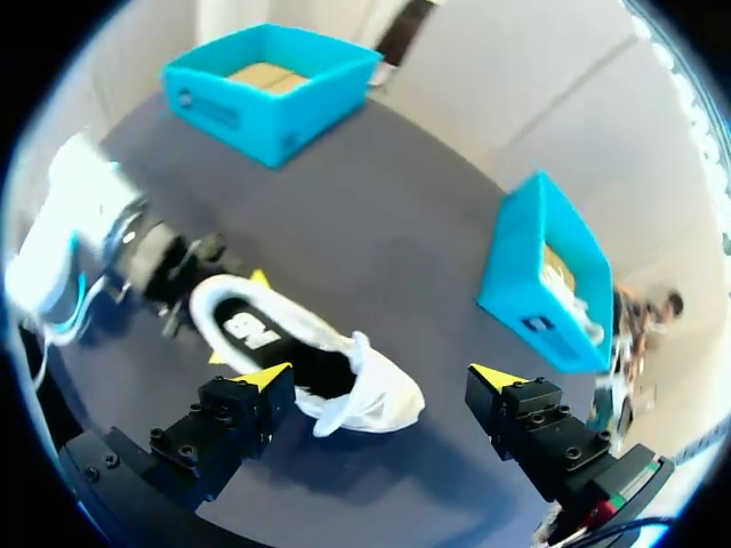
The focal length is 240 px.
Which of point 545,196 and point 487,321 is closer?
point 487,321

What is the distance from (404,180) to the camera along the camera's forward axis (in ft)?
1.380

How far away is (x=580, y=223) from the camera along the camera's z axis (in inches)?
16.70

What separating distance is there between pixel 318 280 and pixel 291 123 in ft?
0.782

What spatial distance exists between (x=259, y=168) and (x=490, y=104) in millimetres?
1359

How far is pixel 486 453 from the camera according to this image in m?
0.331

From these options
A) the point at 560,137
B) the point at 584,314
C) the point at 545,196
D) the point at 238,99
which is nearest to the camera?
the point at 238,99

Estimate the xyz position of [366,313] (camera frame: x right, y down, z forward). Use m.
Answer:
(-0.021, 0.045, 0.331)

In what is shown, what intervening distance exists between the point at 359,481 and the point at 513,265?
41.1cm

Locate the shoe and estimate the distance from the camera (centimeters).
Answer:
[303,360], 24.7 centimeters

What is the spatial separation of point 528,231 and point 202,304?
0.458 m

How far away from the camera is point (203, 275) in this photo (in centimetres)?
21.1

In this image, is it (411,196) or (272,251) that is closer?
(272,251)

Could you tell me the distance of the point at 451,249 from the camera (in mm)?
413

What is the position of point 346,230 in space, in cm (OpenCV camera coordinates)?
(-5.2, -7.6, 35.3)

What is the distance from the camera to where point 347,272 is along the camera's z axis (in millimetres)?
337

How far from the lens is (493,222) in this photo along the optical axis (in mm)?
481

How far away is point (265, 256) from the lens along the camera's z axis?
0.302 meters
